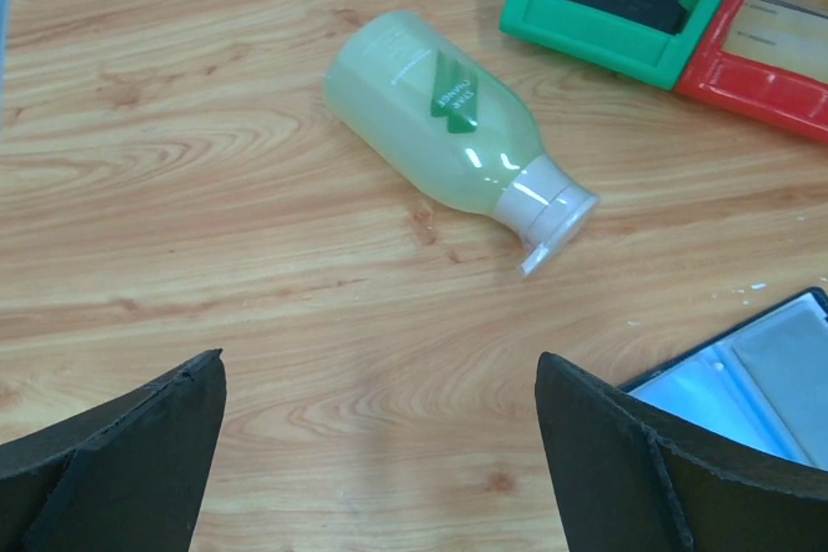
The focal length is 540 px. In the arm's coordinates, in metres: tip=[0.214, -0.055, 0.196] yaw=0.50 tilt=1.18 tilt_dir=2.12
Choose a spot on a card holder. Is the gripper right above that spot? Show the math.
Card holder: at (788, 386)
Going straight down, the gripper lands at: (418, 415)
Offset right in the picture: about 0.209 m
Offset up in the picture: about 0.015 m
Picture right, in the arm's axes = (cos(yaw), sin(yaw)) = (cos(0.50), sin(0.50)) = (0.878, 0.479)
Picture up, in the arm's axes = (-sin(yaw), cos(yaw)) = (-0.479, 0.878)
Move = offset right * picture right + offset up * picture up = 0.209 * (0.878, 0.479) + 0.015 * (-0.479, 0.878) = (0.176, 0.113) m
New position = tip + move = (0.214, -0.055) + (0.176, 0.113) = (0.390, 0.058) m
Distance to move = sqrt(0.176^2 + 0.113^2) = 0.209 m
Lined up (within 0.02 m)? 0.209 >= 0.02, so no
